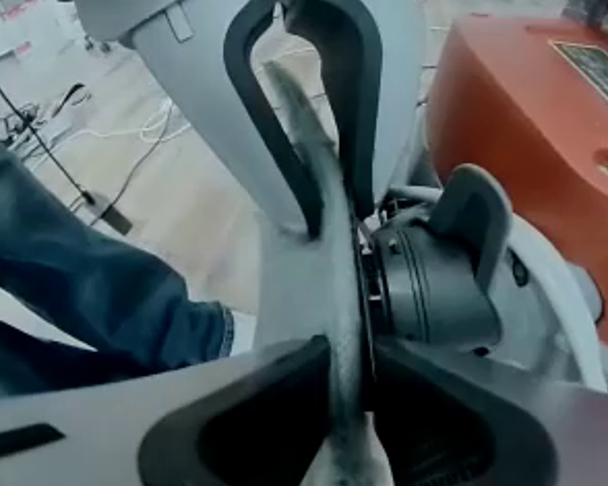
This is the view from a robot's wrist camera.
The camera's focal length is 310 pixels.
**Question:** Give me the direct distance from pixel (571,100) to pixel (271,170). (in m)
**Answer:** 0.122 metres

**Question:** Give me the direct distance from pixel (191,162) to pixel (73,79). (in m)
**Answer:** 1.233 metres

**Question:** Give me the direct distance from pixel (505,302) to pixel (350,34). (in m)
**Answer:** 0.119 metres

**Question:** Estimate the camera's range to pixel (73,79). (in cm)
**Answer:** 132.9 centimetres

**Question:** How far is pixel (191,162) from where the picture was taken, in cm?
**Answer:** 78.8 centimetres

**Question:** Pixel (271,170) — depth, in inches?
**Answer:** 4.4 inches

